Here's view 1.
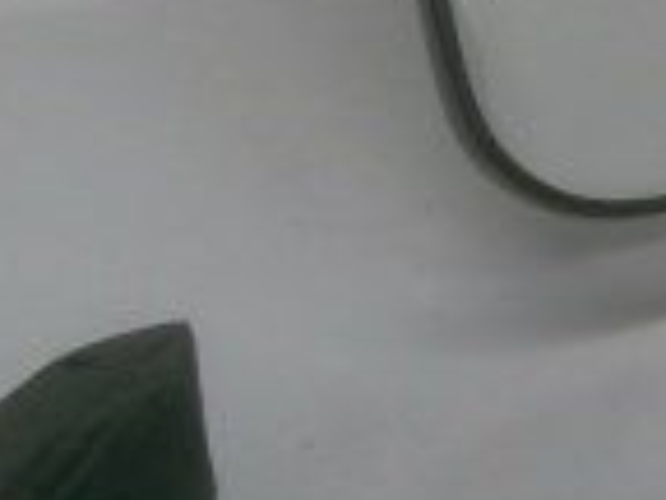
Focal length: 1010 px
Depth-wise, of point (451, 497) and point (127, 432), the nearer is point (127, 432).
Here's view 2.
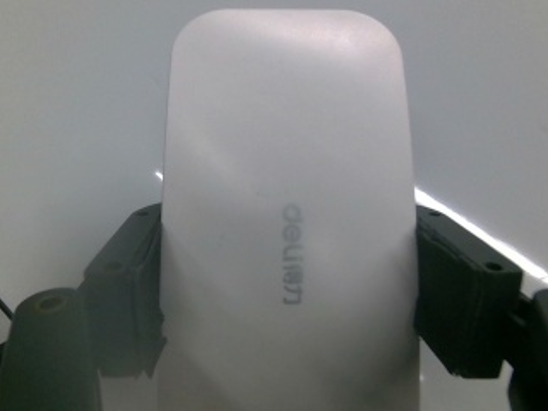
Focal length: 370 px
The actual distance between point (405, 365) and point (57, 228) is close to 6 inches.
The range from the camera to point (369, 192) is 3 inches.
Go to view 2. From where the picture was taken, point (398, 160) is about 4 inches away.
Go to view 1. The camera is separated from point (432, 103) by 10 inches.
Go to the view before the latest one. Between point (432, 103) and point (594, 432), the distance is 4 inches.
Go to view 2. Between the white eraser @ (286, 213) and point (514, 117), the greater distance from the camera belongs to point (514, 117).
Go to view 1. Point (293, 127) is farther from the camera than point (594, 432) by 3 inches.
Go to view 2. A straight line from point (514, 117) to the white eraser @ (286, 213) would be 5 inches long.
